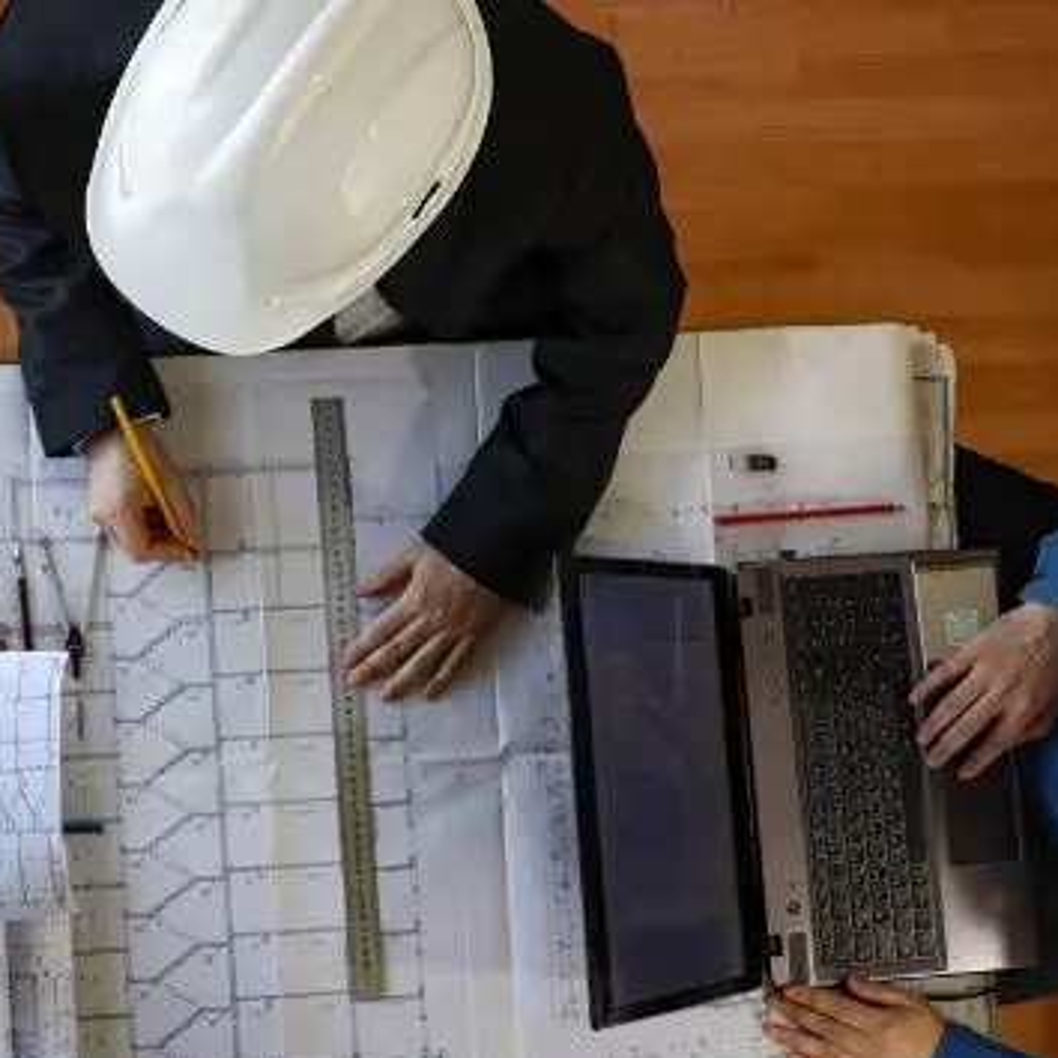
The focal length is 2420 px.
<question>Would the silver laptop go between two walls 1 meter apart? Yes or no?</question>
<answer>yes</answer>
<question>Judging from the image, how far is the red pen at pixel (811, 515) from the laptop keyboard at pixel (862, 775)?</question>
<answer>0.24 meters</answer>
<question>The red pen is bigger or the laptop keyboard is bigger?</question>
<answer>the laptop keyboard</answer>
